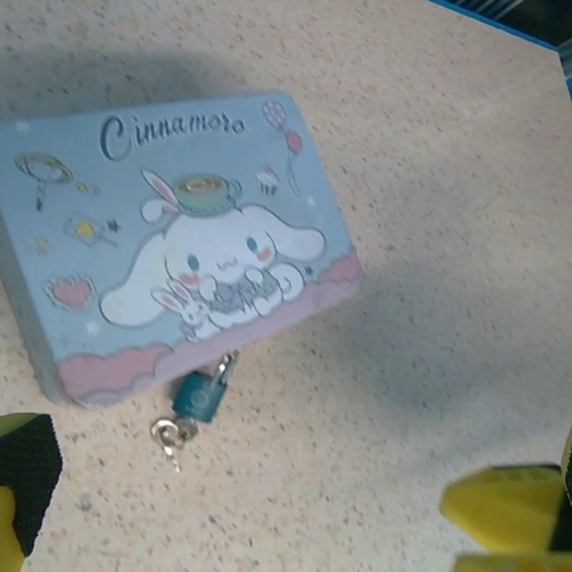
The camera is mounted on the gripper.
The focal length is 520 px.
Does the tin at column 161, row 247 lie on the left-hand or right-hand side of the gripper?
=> The tin at column 161, row 247? left.
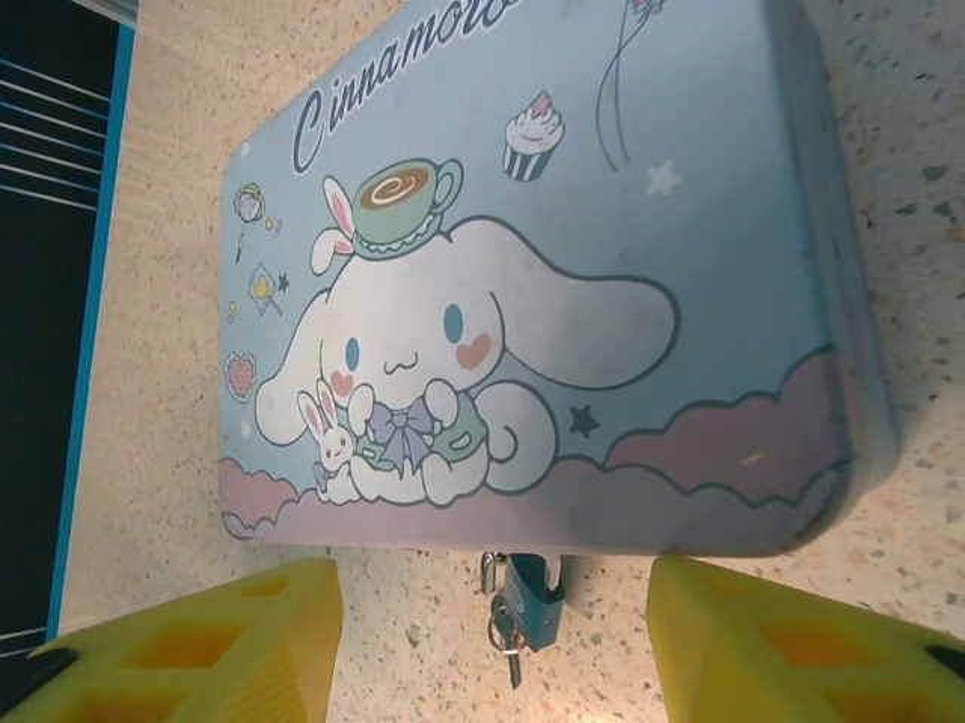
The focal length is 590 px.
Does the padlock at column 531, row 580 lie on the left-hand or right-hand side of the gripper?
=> The padlock at column 531, row 580? right.
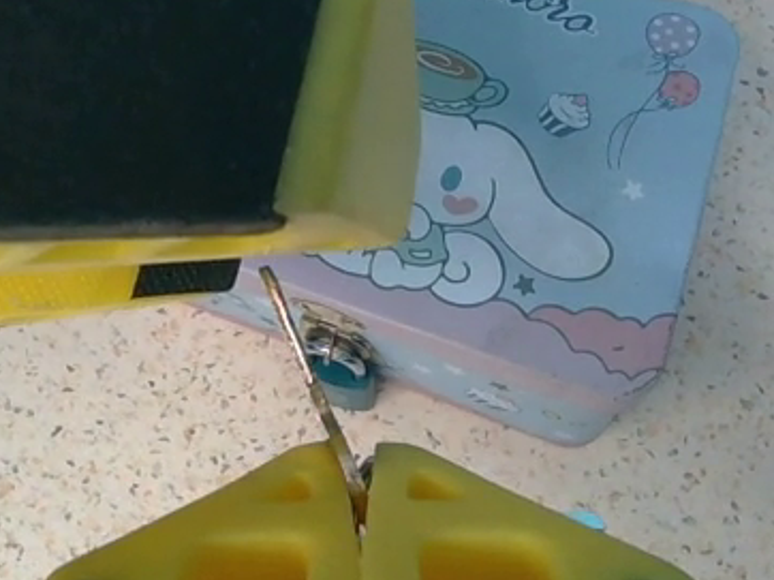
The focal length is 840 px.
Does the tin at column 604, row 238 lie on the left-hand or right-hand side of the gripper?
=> The tin at column 604, row 238? right.
